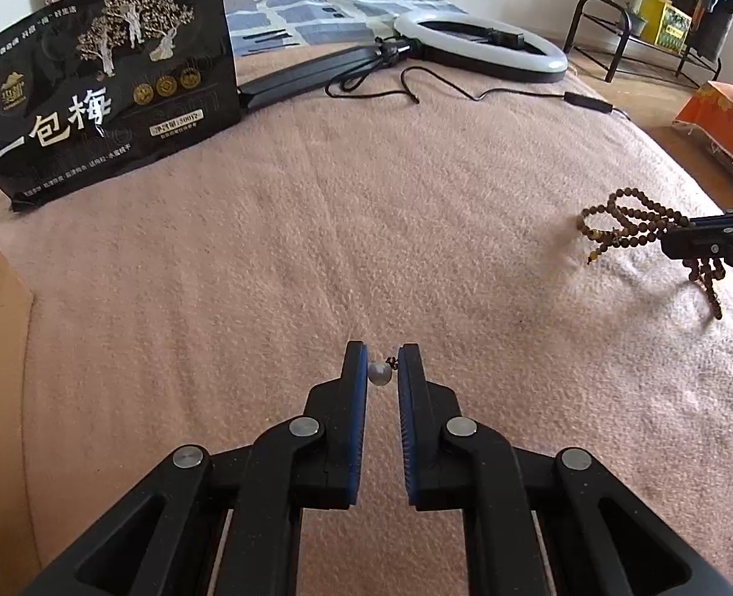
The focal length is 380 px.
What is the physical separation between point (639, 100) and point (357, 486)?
1904 millimetres

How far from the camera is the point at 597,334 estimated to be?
18.4cm

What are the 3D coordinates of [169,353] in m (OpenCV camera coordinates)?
(-0.098, 0.030, 0.168)

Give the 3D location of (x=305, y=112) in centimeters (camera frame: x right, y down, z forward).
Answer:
(-5.3, -15.7, 29.0)

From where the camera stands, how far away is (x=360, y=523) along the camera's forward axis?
0.133m

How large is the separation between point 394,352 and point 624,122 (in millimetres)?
422

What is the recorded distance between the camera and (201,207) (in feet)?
0.730

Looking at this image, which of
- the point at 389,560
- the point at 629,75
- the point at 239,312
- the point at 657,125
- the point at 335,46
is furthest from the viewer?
the point at 629,75

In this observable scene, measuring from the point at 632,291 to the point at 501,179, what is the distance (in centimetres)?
12.6

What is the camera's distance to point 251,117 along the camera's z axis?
0.286 meters

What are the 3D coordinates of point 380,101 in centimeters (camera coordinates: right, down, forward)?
(1.2, -17.6, 30.5)

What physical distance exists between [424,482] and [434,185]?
211 millimetres

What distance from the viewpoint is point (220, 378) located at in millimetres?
164

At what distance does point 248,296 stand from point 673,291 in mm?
281

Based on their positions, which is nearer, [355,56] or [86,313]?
[86,313]

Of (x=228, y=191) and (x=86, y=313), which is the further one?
(x=228, y=191)

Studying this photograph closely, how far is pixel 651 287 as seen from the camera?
0.672 feet

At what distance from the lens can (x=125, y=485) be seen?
0.129 m

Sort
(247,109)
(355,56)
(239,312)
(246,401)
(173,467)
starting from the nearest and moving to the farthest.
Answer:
(173,467), (246,401), (239,312), (247,109), (355,56)

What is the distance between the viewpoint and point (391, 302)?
0.192 m

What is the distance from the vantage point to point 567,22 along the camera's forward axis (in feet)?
4.714

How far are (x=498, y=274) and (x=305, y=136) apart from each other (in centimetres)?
17.8

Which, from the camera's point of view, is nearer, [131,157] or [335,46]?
[131,157]
